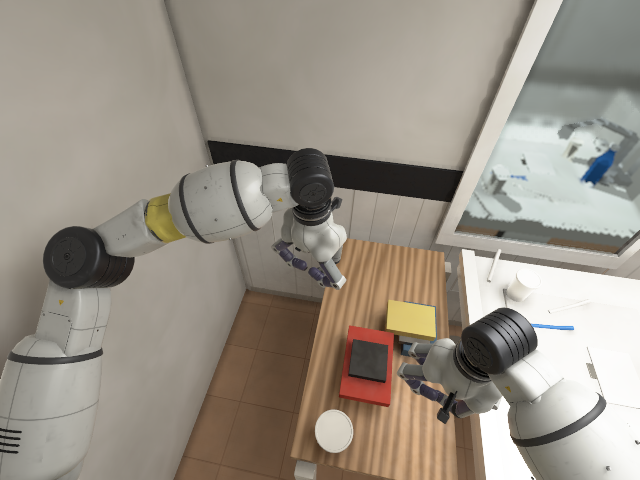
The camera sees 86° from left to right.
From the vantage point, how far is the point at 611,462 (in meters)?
0.426

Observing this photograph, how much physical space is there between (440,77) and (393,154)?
0.321 metres

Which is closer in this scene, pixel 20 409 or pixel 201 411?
pixel 20 409

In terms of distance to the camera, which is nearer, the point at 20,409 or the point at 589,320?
the point at 20,409

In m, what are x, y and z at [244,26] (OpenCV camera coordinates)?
(-0.239, -0.676, 1.082)

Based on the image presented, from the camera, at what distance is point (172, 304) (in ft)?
4.584

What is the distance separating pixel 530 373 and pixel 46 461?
81.9cm

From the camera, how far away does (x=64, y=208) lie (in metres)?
0.824

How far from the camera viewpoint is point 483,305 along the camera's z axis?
1.267 m

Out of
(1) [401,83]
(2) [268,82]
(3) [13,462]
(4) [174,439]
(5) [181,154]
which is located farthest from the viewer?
(4) [174,439]

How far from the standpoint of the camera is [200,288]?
1.635 metres

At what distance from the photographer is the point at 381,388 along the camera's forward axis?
1.086 m

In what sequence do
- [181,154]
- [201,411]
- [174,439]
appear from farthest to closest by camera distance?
[201,411] → [174,439] → [181,154]

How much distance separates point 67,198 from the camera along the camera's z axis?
0.829 m

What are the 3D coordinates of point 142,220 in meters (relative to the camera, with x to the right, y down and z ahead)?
(-0.335, -0.037, 0.645)

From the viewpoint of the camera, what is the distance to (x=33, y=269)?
0.768 meters

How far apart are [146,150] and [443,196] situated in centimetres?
112.8

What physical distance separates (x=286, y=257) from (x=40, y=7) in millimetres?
734

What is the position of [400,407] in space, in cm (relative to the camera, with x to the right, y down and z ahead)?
(26.6, 55.4, 113.0)

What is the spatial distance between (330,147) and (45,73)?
892 millimetres

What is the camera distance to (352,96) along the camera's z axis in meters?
1.188

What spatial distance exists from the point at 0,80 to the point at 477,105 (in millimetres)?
1235

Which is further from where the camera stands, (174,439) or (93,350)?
(174,439)
